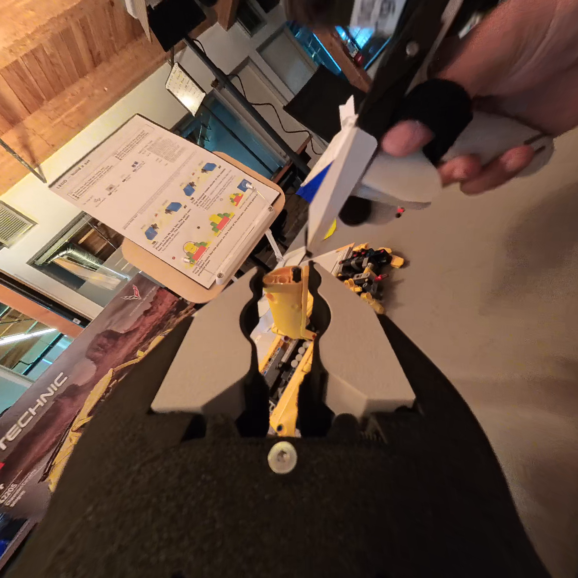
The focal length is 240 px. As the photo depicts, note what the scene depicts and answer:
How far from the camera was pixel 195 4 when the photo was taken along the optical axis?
659mm

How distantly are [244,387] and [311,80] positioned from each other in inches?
69.47

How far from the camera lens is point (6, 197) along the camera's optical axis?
9.510ft

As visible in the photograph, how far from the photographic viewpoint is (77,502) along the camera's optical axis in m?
0.047

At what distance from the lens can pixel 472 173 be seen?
0.147 meters

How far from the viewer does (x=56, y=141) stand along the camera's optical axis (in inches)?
120.17

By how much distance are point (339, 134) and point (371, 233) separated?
38.9 centimetres

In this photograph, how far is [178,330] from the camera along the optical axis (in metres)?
0.086

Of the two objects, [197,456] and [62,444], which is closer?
[197,456]

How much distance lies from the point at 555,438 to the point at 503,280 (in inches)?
4.32

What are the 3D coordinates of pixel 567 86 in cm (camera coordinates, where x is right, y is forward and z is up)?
(13.6, 11.8, 9.9)

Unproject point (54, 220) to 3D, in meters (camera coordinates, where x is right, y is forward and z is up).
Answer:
(-2.995, 3.103, 0.876)

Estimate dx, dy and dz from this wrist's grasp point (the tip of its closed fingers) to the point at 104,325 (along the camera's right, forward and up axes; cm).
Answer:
(-33.6, 29.0, -8.1)

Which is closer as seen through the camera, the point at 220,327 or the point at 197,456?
the point at 197,456

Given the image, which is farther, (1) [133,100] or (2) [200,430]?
(1) [133,100]

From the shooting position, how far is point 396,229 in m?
0.349

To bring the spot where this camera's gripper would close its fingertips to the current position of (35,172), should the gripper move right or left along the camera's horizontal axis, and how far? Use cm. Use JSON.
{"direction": "left", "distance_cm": 288.4}

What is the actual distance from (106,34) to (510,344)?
191.80 inches

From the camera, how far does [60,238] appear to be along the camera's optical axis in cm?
323.0

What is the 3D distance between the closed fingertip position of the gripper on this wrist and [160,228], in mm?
485

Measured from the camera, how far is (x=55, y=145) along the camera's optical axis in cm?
305.3

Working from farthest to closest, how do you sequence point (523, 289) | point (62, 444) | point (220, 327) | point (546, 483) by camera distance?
point (62, 444) > point (523, 289) > point (546, 483) > point (220, 327)

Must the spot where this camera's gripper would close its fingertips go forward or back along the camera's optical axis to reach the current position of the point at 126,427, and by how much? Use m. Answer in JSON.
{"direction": "back", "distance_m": 0.094}

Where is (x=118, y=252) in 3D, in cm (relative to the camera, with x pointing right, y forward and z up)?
(-284.0, 403.8, 60.4)

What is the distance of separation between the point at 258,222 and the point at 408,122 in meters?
0.437

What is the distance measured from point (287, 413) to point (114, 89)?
15.757ft

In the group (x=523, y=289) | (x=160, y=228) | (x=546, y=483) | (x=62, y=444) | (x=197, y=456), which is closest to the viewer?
(x=197, y=456)
